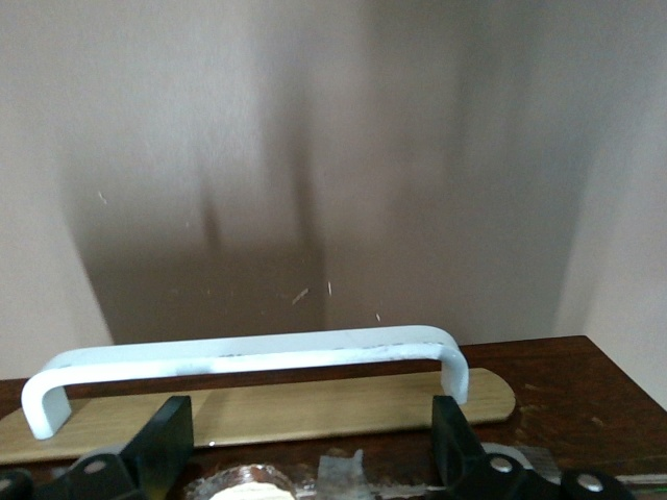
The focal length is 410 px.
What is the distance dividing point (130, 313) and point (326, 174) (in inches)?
7.20

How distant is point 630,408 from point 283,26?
0.26m

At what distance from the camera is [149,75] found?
23.7cm

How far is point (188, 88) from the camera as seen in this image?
0.24m

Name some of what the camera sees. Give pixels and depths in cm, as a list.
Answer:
- handle (241, 355): 14.9 cm

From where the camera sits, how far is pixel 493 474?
0.10m

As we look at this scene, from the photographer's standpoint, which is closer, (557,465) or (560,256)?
(557,465)

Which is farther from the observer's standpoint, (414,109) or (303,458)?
(414,109)

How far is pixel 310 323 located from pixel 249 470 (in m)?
0.18

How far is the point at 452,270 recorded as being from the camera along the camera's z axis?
30.6cm

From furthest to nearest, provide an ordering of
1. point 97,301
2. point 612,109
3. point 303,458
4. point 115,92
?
point 97,301
point 612,109
point 115,92
point 303,458

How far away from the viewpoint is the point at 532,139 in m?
0.27

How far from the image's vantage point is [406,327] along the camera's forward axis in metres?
0.17

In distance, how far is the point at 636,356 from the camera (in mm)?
354

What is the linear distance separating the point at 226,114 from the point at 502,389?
0.22 m

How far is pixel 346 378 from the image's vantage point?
0.611 ft

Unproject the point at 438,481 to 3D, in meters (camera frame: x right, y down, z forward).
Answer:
(0.035, 0.079, 0.139)

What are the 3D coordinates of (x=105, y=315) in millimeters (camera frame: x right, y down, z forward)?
(-176, 46, 305)
